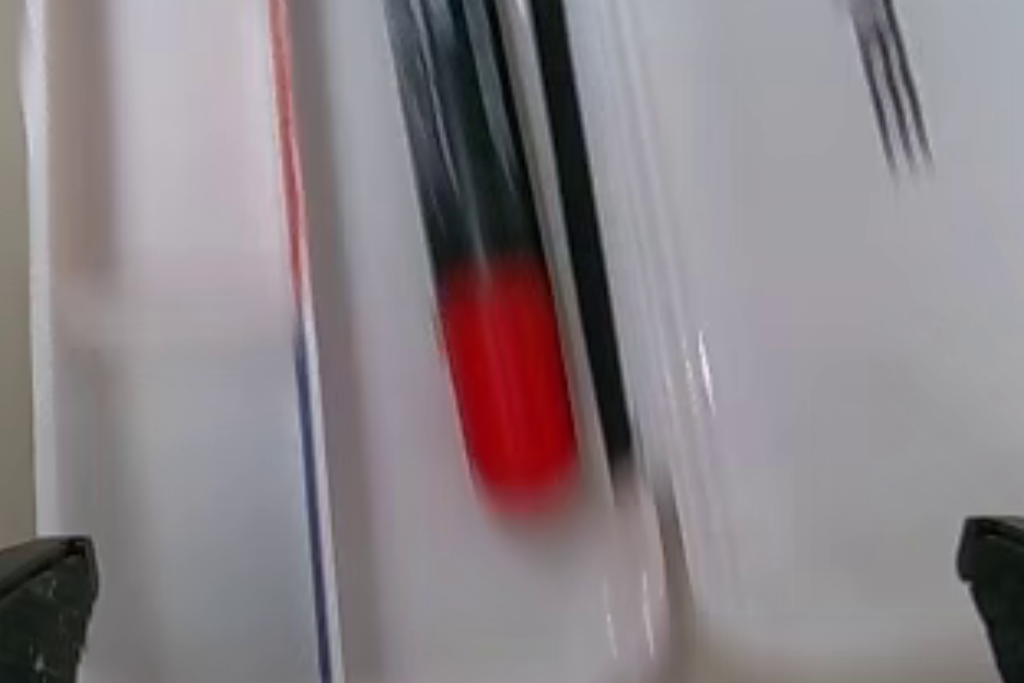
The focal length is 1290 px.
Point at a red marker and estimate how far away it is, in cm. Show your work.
Location: (497, 307)
Edge pixels: (416, 171), (523, 153)
Size in the image = sqrt((523 - 416)^2 + (171 - 153)^2) = 109 px
True size: about 1.7 cm
Depth = focal length * true size / size in the image = 1290 * 1.7 / 109 = 20.1 cm
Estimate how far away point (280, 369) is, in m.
0.20
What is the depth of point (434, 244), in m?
0.20
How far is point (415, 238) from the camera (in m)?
0.21
